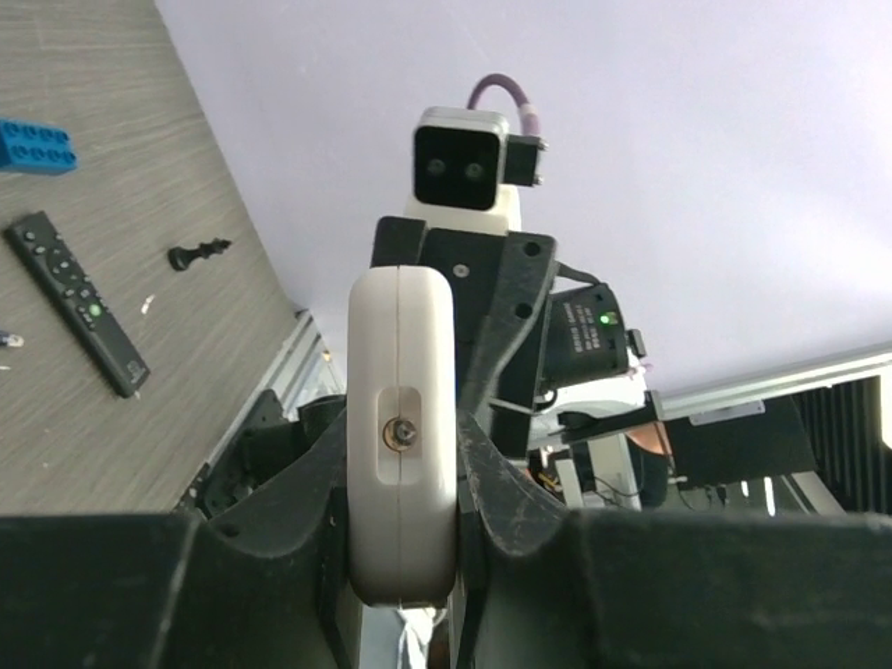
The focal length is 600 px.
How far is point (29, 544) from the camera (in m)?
0.033
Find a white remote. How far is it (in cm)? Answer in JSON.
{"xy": [402, 420], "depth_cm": 9.1}
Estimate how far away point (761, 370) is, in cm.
86.7
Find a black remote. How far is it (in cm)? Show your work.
Location: (77, 301)
Opposite edges: (21, 218), (136, 392)
Apparent size = √((136 − 21)² + (392 − 218)²) = 209 px
True size ≈ 15.3 cm
Distance = focal length × true size ÷ apparent size = 600 × 15.3 ÷ 209 = 43.9 cm
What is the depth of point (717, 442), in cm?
101.0
